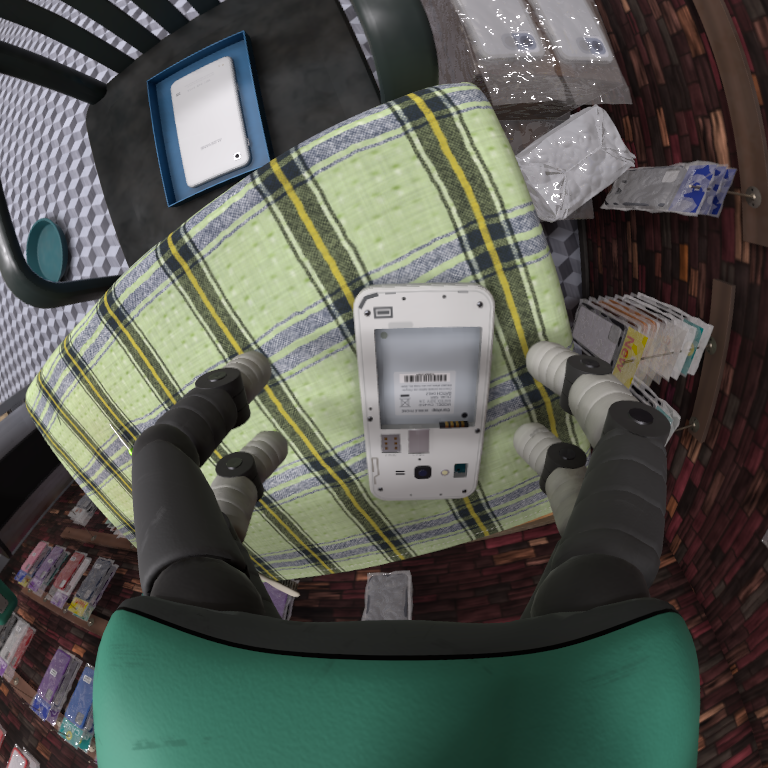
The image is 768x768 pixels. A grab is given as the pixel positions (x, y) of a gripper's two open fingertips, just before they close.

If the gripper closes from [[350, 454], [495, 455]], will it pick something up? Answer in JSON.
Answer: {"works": true}

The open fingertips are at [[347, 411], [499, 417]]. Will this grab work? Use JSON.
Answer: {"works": true}

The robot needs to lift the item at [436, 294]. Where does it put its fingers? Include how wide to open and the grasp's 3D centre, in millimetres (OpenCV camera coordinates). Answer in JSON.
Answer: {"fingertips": [[344, 407], [503, 402]], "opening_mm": 89, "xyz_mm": [23, 12, 191]}

